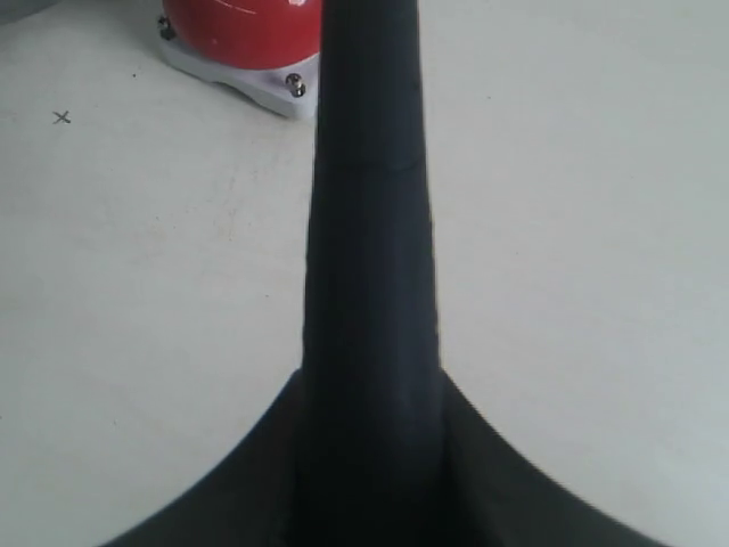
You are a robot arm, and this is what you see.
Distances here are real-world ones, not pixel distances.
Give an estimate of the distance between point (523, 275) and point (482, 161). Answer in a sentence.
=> A string stretched from point (523, 275) to point (482, 161) would measure 6.2cm.
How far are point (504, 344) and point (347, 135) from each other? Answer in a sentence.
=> Taking depth into account, point (504, 344) and point (347, 135) are 21.1cm apart.
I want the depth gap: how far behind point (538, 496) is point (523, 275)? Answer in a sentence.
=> With point (538, 496) set to zero depth, point (523, 275) sits at 21.3cm.
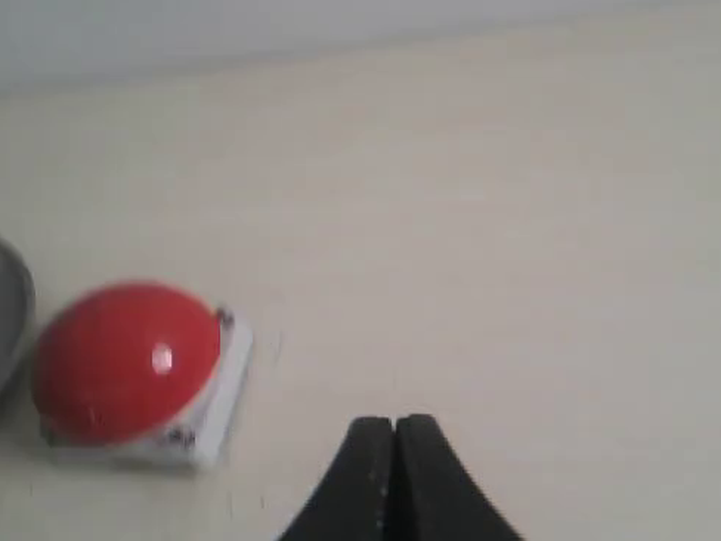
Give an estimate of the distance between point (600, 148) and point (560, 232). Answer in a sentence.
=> A string stretched from point (600, 148) to point (560, 232) would measure 7.3cm.
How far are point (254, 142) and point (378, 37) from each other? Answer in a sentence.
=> Taking depth into account, point (254, 142) and point (378, 37) are 12.4cm apart.
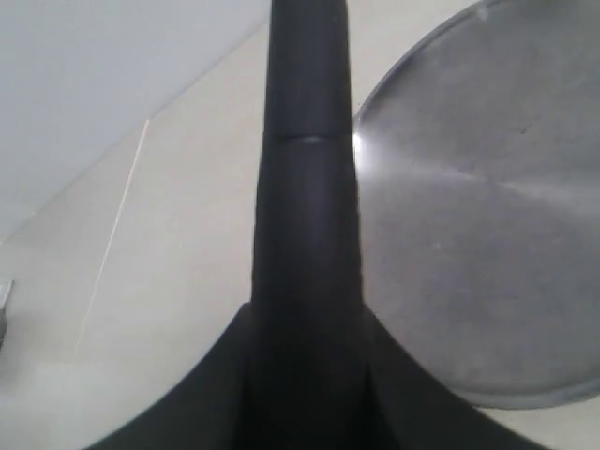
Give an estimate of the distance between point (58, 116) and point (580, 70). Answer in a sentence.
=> A string stretched from point (58, 116) to point (580, 70) would measure 77.4cm.
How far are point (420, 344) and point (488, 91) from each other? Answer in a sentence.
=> Taking depth into account, point (420, 344) and point (488, 91) are 12.8cm apart.
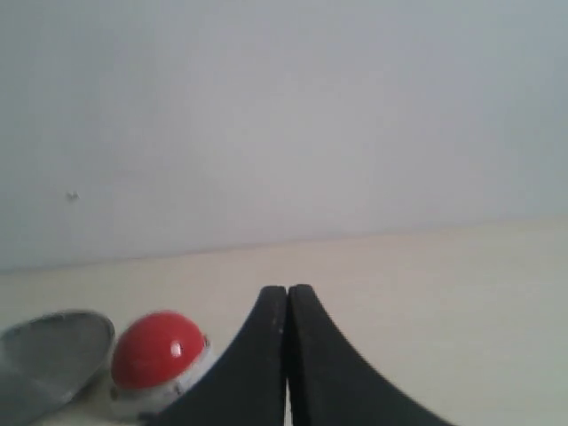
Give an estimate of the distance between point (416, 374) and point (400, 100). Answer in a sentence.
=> A string stretched from point (416, 374) to point (400, 100) would measure 36.2cm.
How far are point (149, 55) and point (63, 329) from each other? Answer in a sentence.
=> Taking depth into account, point (149, 55) and point (63, 329) are 38.1cm apart.
